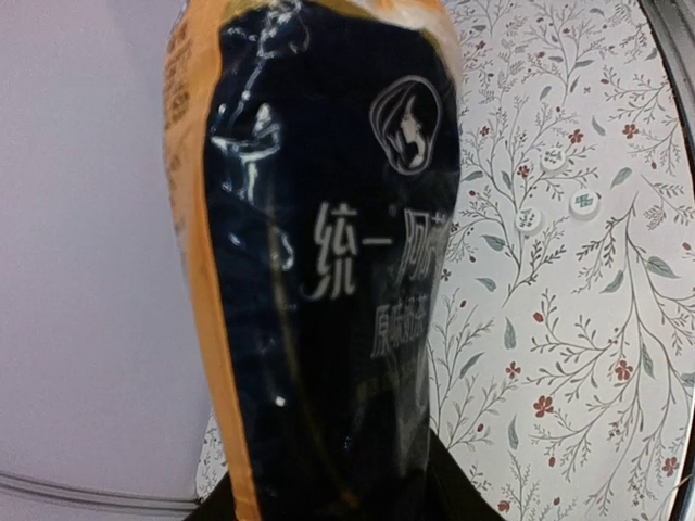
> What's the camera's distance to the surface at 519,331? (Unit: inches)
It's roughly 12.5 in from the lens.
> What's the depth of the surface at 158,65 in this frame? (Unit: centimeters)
60.2 cm.
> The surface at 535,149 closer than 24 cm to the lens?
nope
